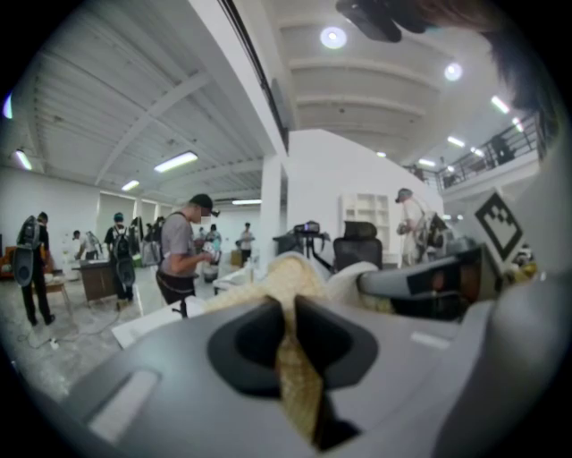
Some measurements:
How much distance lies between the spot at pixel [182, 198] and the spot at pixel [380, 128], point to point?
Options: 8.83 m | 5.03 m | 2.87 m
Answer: 8.83 m
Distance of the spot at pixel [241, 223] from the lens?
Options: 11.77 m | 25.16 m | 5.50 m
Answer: 5.50 m
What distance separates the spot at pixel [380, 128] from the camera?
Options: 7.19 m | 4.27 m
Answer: 4.27 m
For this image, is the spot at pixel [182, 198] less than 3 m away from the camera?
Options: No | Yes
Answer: No
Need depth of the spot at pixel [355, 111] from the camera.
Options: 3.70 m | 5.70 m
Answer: 3.70 m
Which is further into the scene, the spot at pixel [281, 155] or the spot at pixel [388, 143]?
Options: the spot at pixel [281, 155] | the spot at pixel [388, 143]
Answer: the spot at pixel [388, 143]
